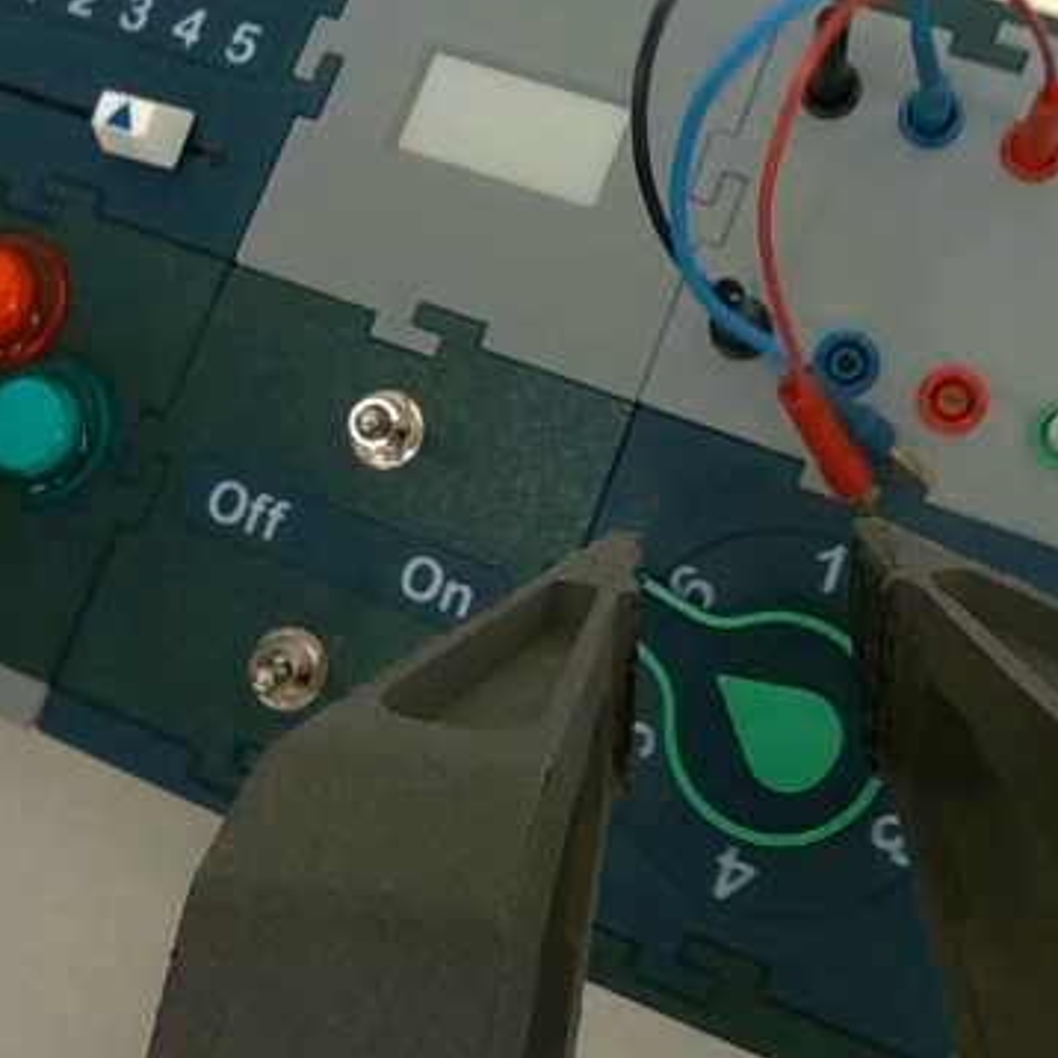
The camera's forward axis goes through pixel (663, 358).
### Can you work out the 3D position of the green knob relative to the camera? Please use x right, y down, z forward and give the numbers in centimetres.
(2.1, 6.7, 22.7)

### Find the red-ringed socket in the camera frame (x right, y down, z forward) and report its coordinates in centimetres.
(5.9, 0.9, 25.4)

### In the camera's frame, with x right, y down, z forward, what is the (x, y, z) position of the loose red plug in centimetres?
(3.1, 1.6, 23.6)

